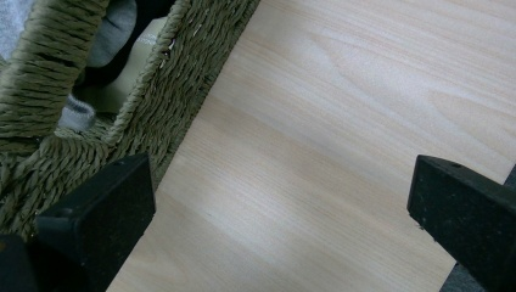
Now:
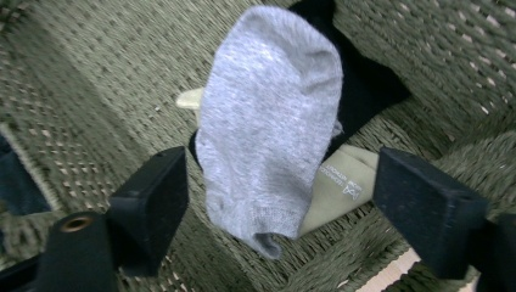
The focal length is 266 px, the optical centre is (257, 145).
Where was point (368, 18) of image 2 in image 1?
out of view
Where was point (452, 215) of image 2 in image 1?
on the gripper
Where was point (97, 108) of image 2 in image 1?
out of view
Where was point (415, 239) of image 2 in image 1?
on the gripper
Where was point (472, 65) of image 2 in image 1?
out of view
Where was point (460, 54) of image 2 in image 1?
out of view
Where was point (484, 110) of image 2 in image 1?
out of view
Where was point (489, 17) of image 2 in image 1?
out of view
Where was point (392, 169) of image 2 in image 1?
on the gripper
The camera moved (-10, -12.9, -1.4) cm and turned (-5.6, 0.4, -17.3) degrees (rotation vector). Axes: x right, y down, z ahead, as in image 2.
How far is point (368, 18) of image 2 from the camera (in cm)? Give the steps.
Same point in image 1: out of view, so can't triangulate
Estimated depth: about 20.1 cm
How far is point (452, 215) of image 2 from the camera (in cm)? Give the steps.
Same point in image 1: it moves with the camera, so can't triangulate
Estimated depth: about 6.2 cm
